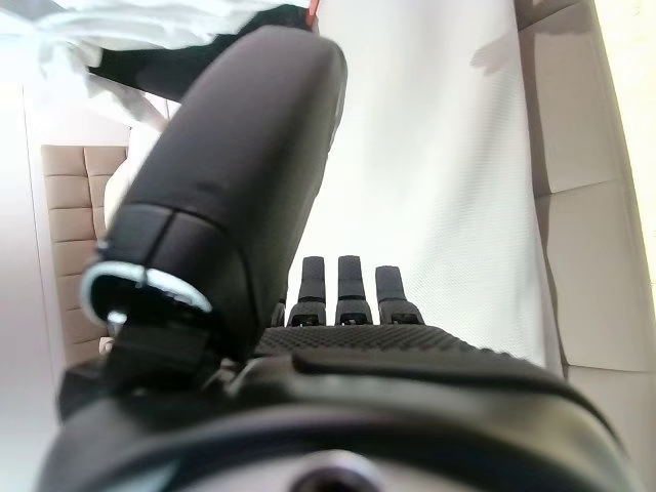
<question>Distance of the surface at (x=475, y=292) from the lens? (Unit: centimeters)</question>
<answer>Close to 38.5 centimeters.</answer>
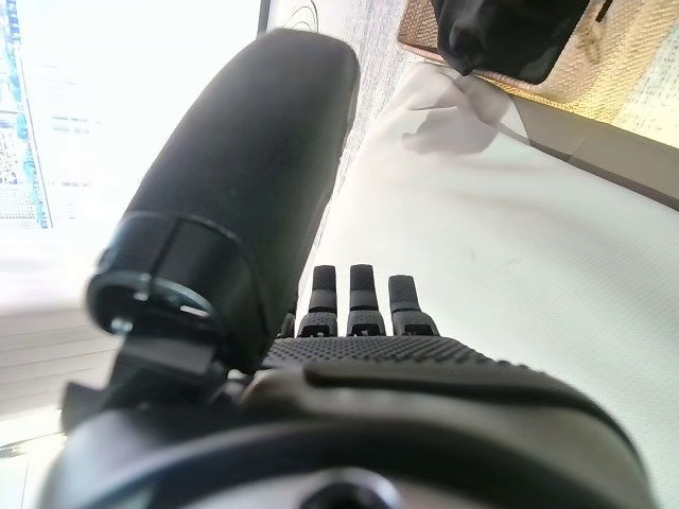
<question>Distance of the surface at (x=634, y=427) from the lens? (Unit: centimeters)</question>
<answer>Close to 27.7 centimeters.</answer>
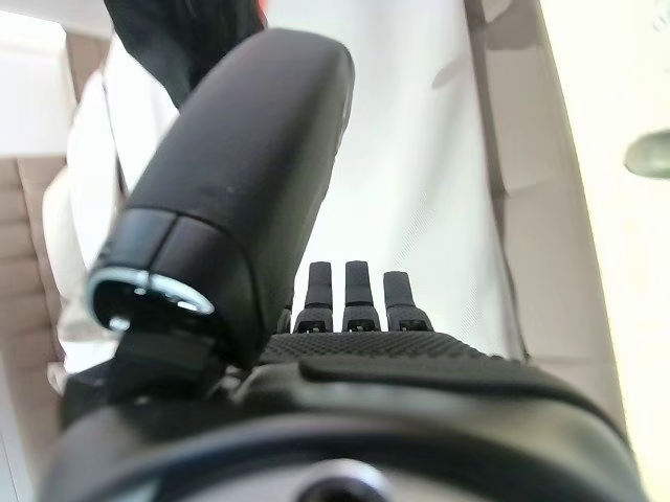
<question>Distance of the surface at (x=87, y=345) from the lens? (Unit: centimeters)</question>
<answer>Close to 90.4 centimeters.</answer>
